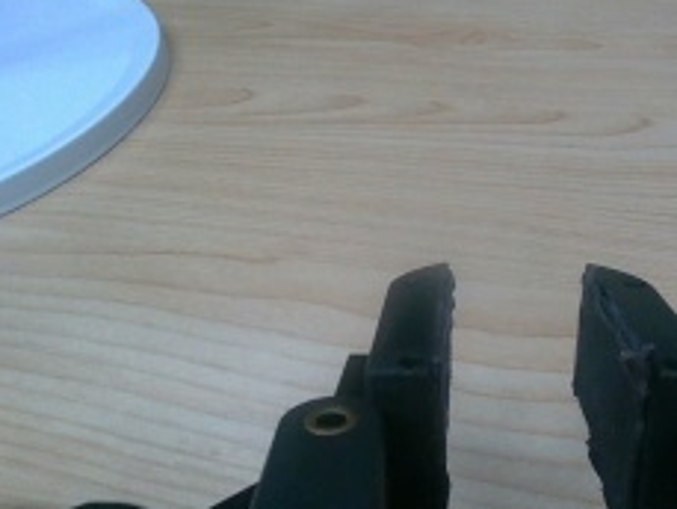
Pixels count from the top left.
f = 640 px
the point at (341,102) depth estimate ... 0.277 metres.
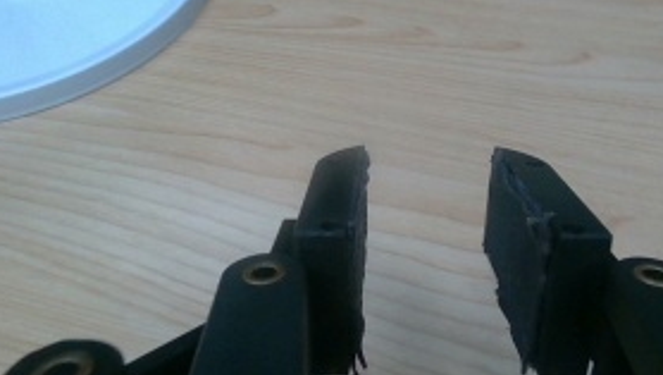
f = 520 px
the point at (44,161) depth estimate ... 0.229 metres.
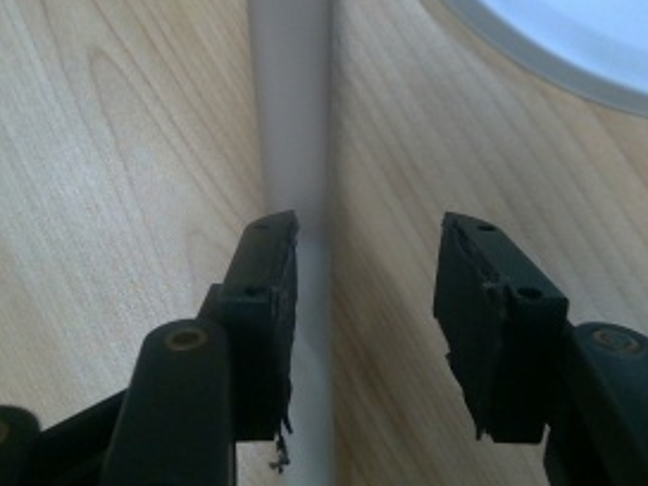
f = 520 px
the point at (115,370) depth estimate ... 0.138 metres.
